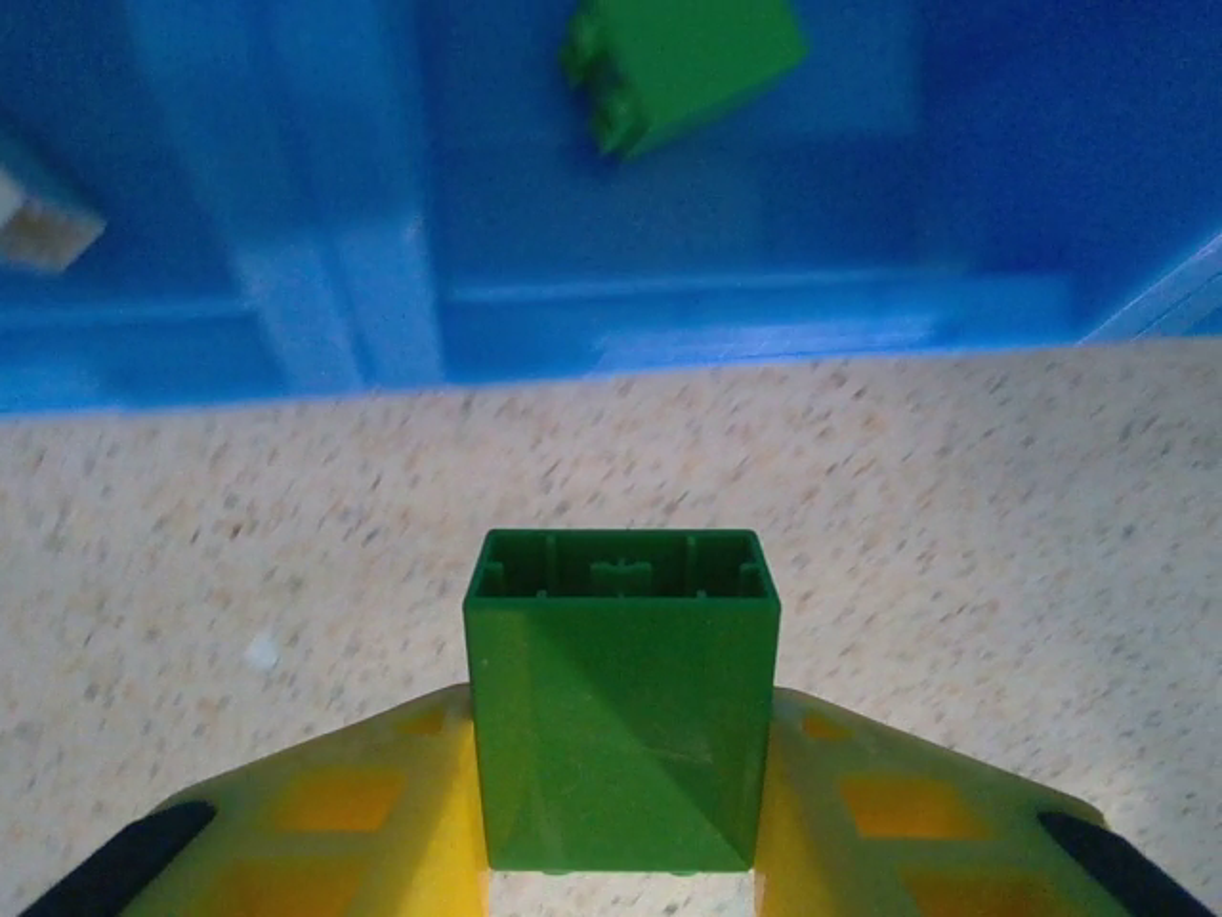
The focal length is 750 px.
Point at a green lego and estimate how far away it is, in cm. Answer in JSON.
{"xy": [621, 648], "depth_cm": 8.0}
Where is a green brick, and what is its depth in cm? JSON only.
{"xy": [659, 67], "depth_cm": 15.2}
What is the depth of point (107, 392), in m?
0.121
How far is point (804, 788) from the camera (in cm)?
6.9
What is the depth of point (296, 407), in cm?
17.9
